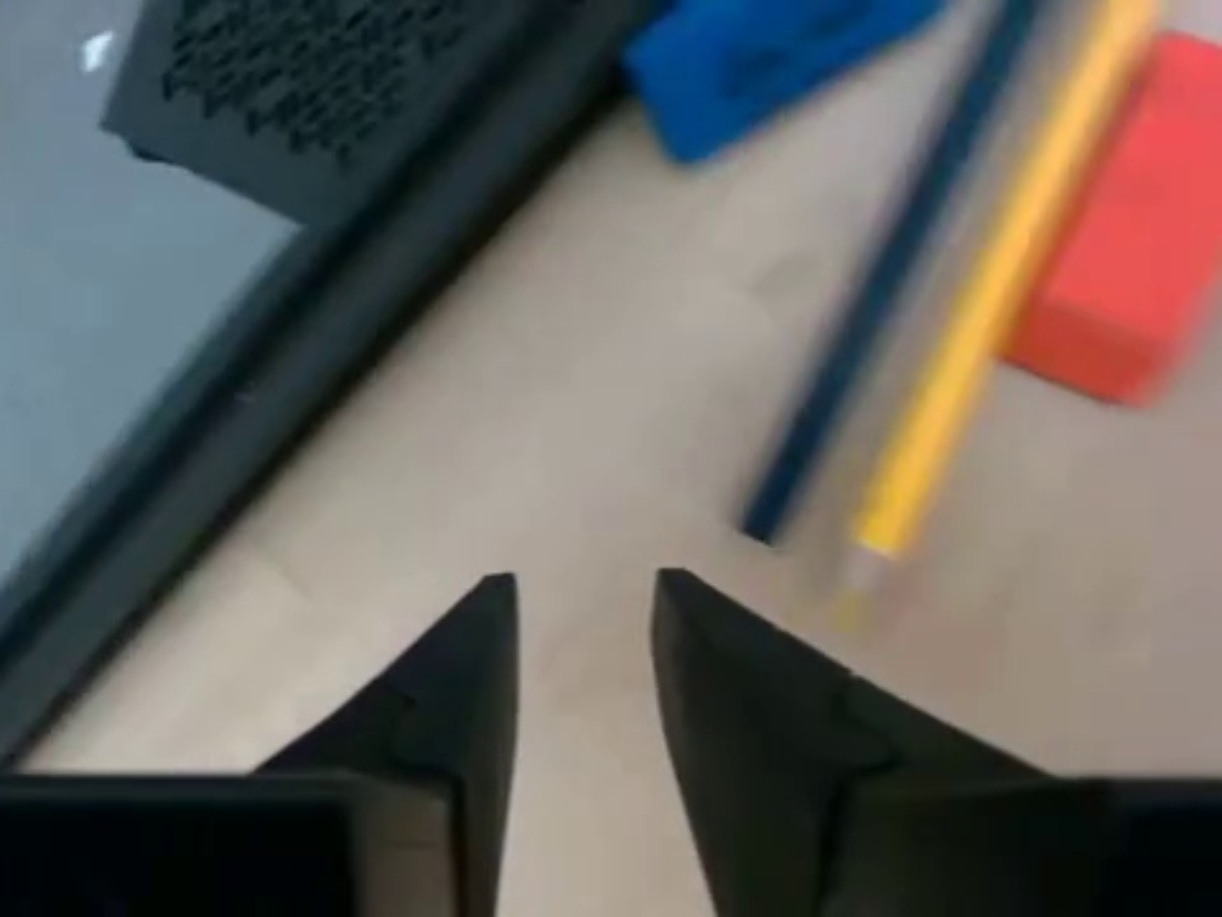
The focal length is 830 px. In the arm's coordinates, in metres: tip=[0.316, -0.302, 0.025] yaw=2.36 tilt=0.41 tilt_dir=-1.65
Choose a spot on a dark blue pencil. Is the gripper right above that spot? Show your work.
Dark blue pencil: at (861, 324)
Where the gripper would land: (617, 560)
Error right in the image ~ 0.038 m
Error up in the image ~ 0.039 m
Image right, in the arm's axes = (cos(yaw), sin(yaw)) = (cos(2.36), sin(2.36)) = (-0.710, 0.704)
Image up, in the arm's axes = (-sin(yaw), cos(yaw)) = (-0.704, -0.710)
Move = error right * image right + error up * image up = 0.038 * (-0.710, 0.704) + 0.039 * (-0.704, -0.710) = (-0.054, -0.001) m
New position = tip + move = (0.316, -0.302) + (-0.054, -0.001) = (0.262, -0.303) m
Distance to move = sqrt((-0.054)**2 + (-0.001)**2) = 0.054 m
Lined up (within 0.02 m)? 0.054 >= 0.02, so no
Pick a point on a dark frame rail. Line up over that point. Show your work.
Dark frame rail: at (322, 332)
Where the gripper would land: (617, 560)
Error right in the image ~ -0.048 m
Error up in the image ~ 0.038 m
Image right, in the arm's axes = (cos(yaw), sin(yaw)) = (cos(2.36), sin(2.36)) = (-0.710, 0.704)
Image up, in the arm's axes = (-sin(yaw), cos(yaw)) = (-0.704, -0.710)
Move = error right * image right + error up * image up = -0.048 * (-0.710, 0.704) + 0.038 * (-0.704, -0.710) = (0.007, -0.061) m
New position = tip + move = (0.316, -0.302) + (0.007, -0.061) = (0.323, -0.363) m
Distance to move = sqrt(0.007**2 + (-0.061)**2) = 0.061 m
Lined up to begin with (within 0.02 m)? 0.061 >= 0.02, so no
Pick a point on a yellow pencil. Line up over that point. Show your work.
Yellow pencil: at (996, 291)
Where the gripper would land: (617, 560)
Error right in the image ~ 0.055 m
Error up in the image ~ 0.042 m
Image right, in the arm's axes = (cos(yaw), sin(yaw)) = (cos(2.36), sin(2.36)) = (-0.710, 0.704)
Image up, in the arm's axes = (-sin(yaw), cos(yaw)) = (-0.704, -0.710)
Move = error right * image right + error up * image up = 0.055 * (-0.710, 0.704) + 0.042 * (-0.704, -0.710) = (-0.069, 0.009) m
New position = tip + move = (0.316, -0.302) + (-0.069, 0.009) = (0.247, -0.293) m
Distance to move = sqrt((-0.069)**2 + 0.009**2) = 0.070 m
Lined up to begin with (within 0.02 m)? 0.070 >= 0.02, so no
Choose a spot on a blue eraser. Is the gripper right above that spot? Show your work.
Blue eraser: at (780, 62)
Where the gripper would land: (617, 560)
Error right in the image ~ 0.025 m
Error up in the image ~ 0.077 m
Image right, in the arm's axes = (cos(yaw), sin(yaw)) = (cos(2.36), sin(2.36)) = (-0.710, 0.704)
Image up, in the arm's axes = (-sin(yaw), cos(yaw)) = (-0.704, -0.710)
Move = error right * image right + error up * image up = 0.025 * (-0.710, 0.704) + 0.077 * (-0.704, -0.710) = (-0.072, -0.037) m
New position = tip + move = (0.316, -0.302) + (-0.072, -0.037) = (0.244, -0.339) m
Distance to move = sqrt((-0.072)**2 + (-0.037)**2) = 0.081 m
Lined up (within 0.02 m)? 0.081 >= 0.02, so no
